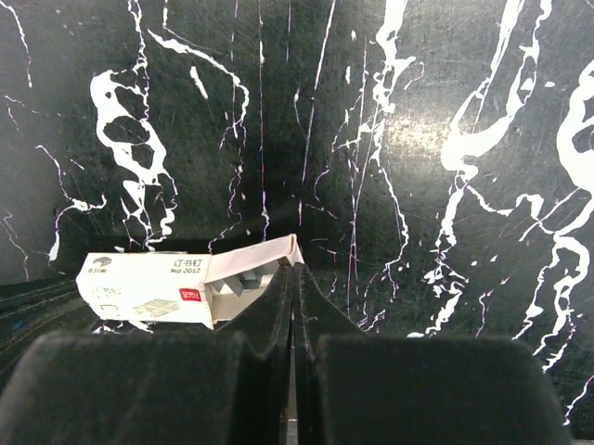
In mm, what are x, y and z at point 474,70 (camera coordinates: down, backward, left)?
(-52, -120, -59)

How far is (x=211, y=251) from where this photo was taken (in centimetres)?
16.5

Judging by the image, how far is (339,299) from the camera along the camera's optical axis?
174mm

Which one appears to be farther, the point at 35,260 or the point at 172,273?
the point at 35,260

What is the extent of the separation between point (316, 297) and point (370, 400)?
0.078 metres

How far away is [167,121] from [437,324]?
6.02 inches

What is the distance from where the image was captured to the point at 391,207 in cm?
14.8

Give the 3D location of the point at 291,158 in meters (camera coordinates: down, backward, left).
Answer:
(-0.026, -0.140, 0.002)

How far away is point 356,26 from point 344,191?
0.191 feet

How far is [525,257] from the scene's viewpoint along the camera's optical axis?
0.511 feet

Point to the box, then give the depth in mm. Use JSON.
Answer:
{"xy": [148, 287], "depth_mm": 149}

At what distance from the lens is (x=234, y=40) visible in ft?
0.394

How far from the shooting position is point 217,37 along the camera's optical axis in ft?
0.393

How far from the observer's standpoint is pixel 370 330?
183mm

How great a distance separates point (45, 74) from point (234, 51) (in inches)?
2.76

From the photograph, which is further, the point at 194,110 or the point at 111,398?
the point at 194,110

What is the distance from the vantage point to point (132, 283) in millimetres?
149

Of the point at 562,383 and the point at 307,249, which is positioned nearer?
the point at 307,249
